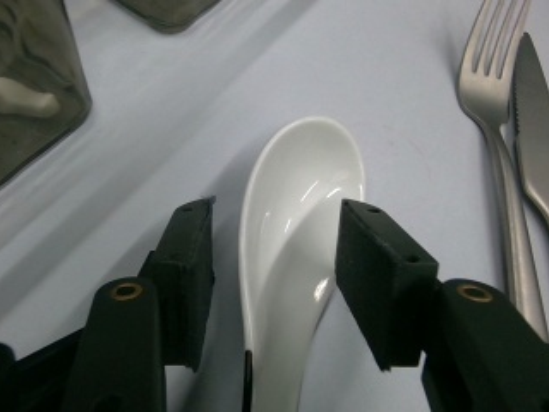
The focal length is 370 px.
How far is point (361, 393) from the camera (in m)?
0.10
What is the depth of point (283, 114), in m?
0.14
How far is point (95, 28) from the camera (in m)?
0.15
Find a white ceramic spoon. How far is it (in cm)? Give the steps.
Location: (301, 172)
Edge pixels: (252, 360), (328, 119)
Apparent size = √((328 - 252)² + (360 - 119)²) = 253 px
Physical size ≈ 7.3 cm
Depth = focal length × physical size / apparent size = 370 × 7.3 / 253 = 10.7 cm
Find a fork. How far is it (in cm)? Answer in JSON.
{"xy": [494, 103], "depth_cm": 15.5}
